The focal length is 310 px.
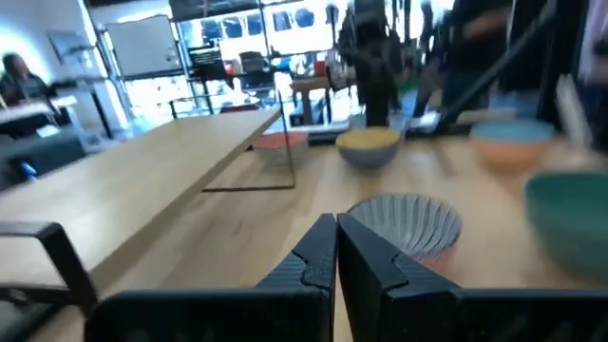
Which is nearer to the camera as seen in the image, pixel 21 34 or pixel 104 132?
pixel 21 34

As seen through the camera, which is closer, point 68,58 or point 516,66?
point 516,66

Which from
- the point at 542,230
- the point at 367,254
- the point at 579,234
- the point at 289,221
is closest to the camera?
the point at 367,254

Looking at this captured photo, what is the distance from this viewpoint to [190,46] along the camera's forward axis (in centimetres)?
322.6

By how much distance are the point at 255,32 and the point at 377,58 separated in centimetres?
302.5

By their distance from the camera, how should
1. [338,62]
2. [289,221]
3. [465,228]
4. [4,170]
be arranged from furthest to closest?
[4,170] > [338,62] > [289,221] > [465,228]

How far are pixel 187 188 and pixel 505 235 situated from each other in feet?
1.186

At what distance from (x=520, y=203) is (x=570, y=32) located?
42.3cm

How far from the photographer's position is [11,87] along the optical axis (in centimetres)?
284.9

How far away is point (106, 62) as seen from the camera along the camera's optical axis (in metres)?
3.322

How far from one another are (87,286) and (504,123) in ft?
2.216

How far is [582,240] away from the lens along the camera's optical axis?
0.264 meters

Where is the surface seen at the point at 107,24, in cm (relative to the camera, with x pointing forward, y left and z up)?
(312.8, 204.6, 154.9)

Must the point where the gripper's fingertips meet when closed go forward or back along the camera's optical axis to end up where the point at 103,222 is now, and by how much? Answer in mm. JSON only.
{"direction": "forward", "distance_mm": 102}

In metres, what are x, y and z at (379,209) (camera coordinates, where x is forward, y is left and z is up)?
(0.375, -0.089, -0.042)

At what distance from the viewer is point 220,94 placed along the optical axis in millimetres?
3343

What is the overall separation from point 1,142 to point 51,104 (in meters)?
0.624

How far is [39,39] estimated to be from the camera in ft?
9.897

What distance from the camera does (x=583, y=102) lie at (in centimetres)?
61.9

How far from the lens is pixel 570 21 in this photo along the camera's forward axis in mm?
585

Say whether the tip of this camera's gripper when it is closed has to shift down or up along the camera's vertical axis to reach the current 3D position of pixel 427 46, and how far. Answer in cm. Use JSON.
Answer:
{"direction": "up", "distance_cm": 25.0}

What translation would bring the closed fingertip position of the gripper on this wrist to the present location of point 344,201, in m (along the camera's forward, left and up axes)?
(0.395, -0.052, -0.025)

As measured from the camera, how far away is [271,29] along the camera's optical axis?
10.503ft

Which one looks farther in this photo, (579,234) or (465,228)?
(465,228)

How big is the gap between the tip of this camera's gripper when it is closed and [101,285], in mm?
141

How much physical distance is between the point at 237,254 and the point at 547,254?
368mm

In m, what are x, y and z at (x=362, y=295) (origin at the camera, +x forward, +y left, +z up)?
(0.073, -0.013, -0.029)
